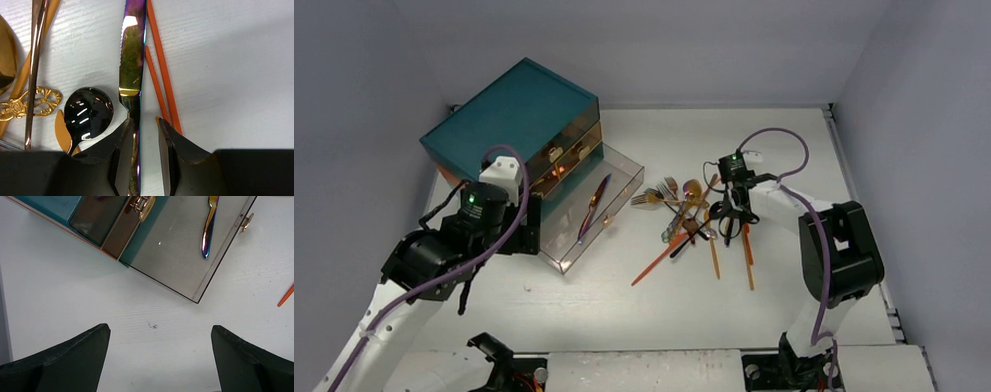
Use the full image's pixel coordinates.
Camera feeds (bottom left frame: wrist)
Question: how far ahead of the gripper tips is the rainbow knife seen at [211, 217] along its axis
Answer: 28.9 cm

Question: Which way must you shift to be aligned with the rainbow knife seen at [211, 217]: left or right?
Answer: Right

